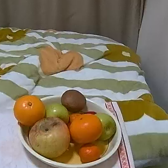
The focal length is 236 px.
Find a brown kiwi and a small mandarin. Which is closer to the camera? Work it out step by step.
Brown kiwi: at (73, 101), depth: about 47.7 cm
Small mandarin: at (90, 153), depth: about 40.5 cm
Depths: 40.5 < 47.7
Answer: small mandarin
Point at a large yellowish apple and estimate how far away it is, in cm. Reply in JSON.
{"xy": [49, 137], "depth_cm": 38.5}
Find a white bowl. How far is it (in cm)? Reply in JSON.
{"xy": [109, 153], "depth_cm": 40.1}
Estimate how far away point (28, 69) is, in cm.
95.1
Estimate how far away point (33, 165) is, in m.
0.42
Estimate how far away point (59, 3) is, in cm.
140.8
